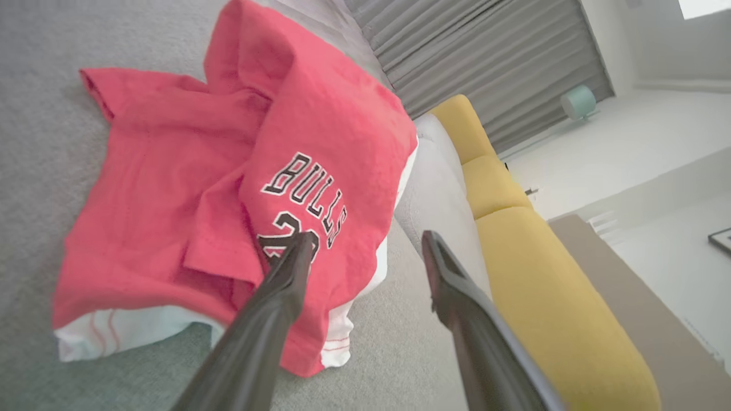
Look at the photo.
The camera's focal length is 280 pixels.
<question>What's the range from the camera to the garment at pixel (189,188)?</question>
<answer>Measured from the camera, the garment at pixel (189,188) is 14.0 cm away.</answer>
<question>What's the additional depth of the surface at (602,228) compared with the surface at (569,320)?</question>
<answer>The surface at (602,228) is farther from the camera than the surface at (569,320) by 80.9 cm.</answer>
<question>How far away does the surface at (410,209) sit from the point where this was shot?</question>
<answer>The picture puts the surface at (410,209) at a depth of 67.0 cm.</answer>
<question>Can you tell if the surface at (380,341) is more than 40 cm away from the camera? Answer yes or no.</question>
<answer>No</answer>
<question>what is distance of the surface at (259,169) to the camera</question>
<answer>The surface at (259,169) sits 13.3 cm from the camera.</answer>
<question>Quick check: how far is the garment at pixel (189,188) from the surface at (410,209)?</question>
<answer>distance from the garment at pixel (189,188) to the surface at (410,209) is roughly 56.6 cm</answer>
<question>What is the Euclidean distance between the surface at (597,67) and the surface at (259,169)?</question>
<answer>Straight-line distance, the surface at (597,67) to the surface at (259,169): 396.8 cm.</answer>
